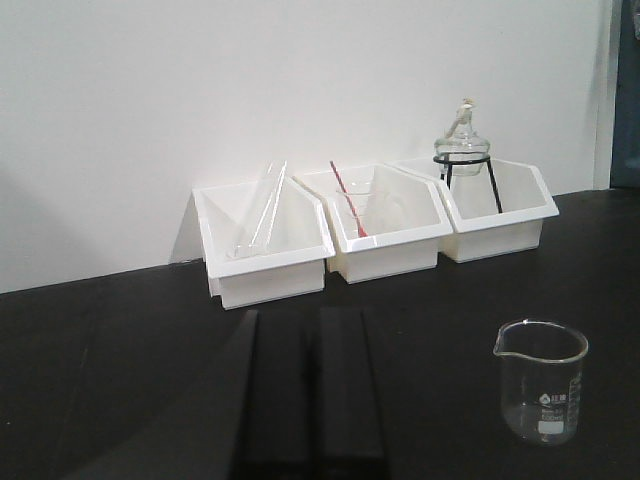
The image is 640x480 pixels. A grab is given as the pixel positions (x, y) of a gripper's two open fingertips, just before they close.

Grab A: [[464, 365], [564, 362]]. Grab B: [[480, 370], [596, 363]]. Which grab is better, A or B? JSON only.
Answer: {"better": "B", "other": "finger_hits_object"}

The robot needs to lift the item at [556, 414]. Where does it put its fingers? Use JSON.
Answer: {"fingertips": [[488, 351], [604, 390]]}

